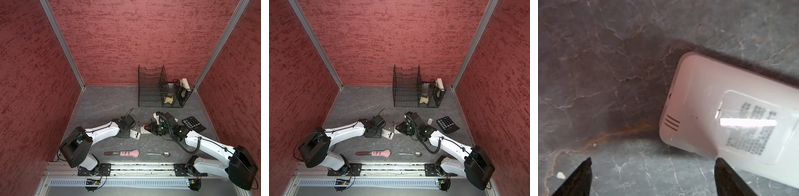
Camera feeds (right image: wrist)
> Sighting down the gripper, is the small white remote at (738, 118) within 36 millimetres of that line?
nope
> What's the along-axis gap between the gripper tips and the small white remote at (738, 118)? Write numbers in words.
nine millimetres
